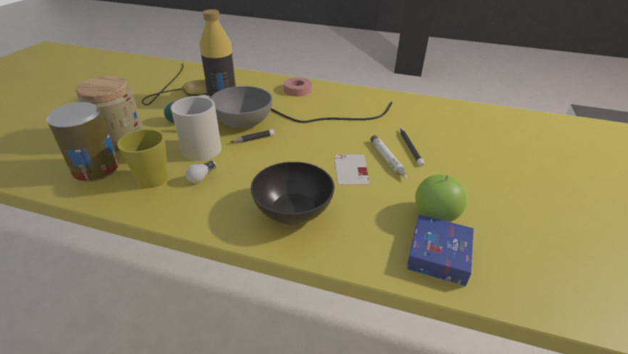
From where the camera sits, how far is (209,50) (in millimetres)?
750

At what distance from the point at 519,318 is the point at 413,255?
5.35 inches

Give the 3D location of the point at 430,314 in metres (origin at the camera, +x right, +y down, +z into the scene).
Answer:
(0.143, 0.167, 0.468)

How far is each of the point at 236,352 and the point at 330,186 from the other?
888 mm

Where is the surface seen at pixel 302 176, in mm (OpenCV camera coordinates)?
(-18, -1, 607)

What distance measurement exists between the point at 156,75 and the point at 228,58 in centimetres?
30.1

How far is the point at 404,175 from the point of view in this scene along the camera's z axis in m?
0.642

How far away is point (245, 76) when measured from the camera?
3.199ft

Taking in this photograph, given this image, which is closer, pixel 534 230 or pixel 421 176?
pixel 534 230

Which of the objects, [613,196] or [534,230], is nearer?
[534,230]

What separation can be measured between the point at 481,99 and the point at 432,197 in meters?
2.450

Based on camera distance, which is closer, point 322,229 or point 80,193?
point 322,229

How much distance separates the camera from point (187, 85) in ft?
2.901

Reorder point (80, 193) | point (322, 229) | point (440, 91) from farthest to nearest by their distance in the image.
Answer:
point (440, 91), point (80, 193), point (322, 229)

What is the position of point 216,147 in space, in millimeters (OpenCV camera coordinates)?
(-175, -52, 688)

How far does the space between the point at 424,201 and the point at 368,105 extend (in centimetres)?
37.8

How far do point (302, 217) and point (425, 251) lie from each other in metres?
0.163

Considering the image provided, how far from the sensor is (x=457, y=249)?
1.613 feet

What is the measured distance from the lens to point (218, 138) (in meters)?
0.691

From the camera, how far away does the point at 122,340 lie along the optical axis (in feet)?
4.071

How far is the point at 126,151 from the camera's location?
0.565 meters

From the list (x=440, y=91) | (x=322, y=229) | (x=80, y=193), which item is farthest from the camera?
(x=440, y=91)

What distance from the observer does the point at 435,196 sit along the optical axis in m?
0.529
